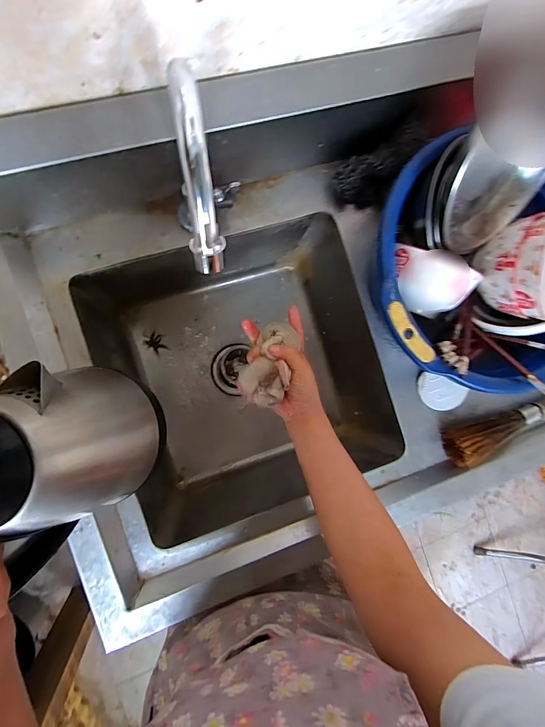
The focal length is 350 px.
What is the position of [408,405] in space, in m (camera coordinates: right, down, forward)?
(0.213, 0.066, 0.553)

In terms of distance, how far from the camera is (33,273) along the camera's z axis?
0.474 metres

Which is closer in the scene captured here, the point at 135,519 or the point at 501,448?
the point at 135,519

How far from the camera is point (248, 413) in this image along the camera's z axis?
762 millimetres

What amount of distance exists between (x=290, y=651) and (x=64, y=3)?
1.742 ft

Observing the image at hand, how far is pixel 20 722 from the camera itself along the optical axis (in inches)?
10.65

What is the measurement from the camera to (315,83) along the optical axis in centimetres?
40.7

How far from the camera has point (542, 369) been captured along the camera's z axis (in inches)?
19.13

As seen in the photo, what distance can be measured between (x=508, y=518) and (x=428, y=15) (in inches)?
65.66

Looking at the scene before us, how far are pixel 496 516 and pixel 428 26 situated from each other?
1620 millimetres

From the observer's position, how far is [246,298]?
76.8 centimetres

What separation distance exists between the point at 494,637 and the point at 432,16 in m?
1.936

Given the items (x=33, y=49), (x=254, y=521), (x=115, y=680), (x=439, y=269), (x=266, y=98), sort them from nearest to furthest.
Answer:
(x=33, y=49)
(x=266, y=98)
(x=439, y=269)
(x=254, y=521)
(x=115, y=680)

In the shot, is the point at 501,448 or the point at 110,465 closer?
the point at 110,465

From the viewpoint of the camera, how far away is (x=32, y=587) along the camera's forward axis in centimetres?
107.6

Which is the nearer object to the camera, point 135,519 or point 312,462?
point 312,462

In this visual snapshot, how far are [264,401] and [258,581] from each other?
0.273 m

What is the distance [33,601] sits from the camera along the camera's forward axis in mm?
1069

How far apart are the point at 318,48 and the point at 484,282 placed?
336mm

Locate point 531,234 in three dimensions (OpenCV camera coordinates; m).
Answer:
(0.305, -0.152, 0.416)

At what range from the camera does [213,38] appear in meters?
0.328

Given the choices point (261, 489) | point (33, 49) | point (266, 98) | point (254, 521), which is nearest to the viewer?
point (33, 49)

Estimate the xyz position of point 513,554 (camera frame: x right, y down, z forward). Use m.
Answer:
(0.976, 0.775, 1.433)
